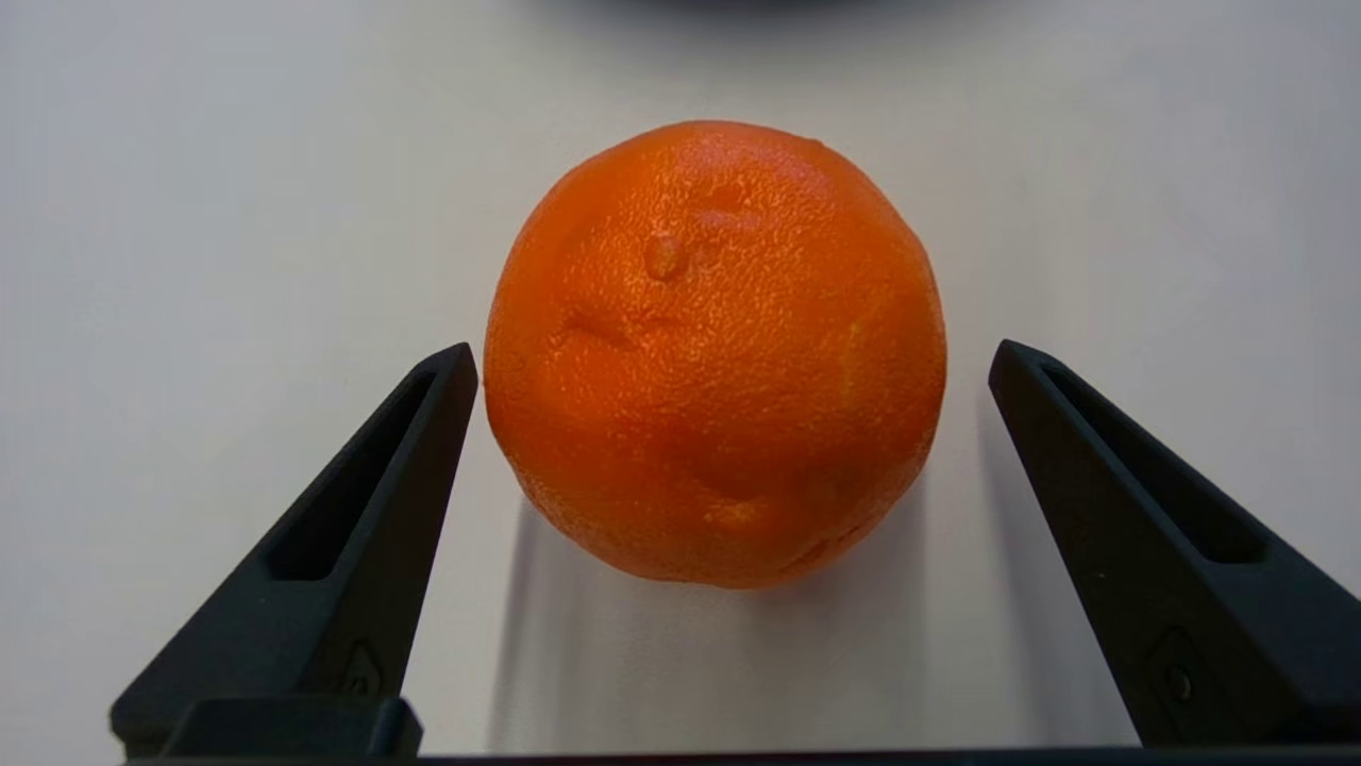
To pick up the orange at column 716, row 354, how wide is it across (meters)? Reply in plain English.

Side to side, the width of the orange at column 716, row 354 is about 0.065 meters.

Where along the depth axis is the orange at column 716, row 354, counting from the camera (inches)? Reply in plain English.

The depth of the orange at column 716, row 354 is 3.3 inches.

